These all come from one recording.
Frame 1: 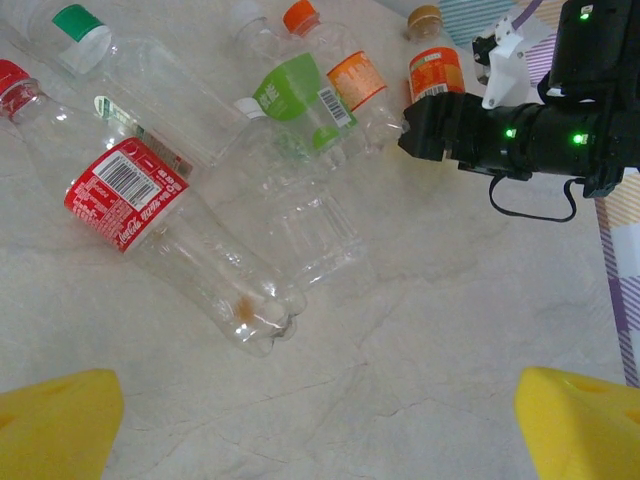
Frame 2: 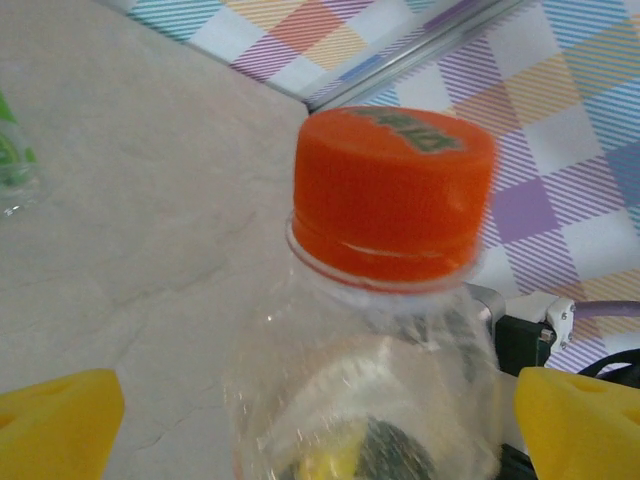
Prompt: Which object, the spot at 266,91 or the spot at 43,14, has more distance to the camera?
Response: spot at 266,91

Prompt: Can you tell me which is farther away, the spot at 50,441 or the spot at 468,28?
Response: spot at 468,28

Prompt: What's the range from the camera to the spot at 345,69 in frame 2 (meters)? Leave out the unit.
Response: 0.739

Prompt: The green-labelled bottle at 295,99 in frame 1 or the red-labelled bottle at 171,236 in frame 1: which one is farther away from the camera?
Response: green-labelled bottle

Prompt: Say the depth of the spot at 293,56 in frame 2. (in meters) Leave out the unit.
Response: 0.653

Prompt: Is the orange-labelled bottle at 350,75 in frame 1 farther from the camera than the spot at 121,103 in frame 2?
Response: No.

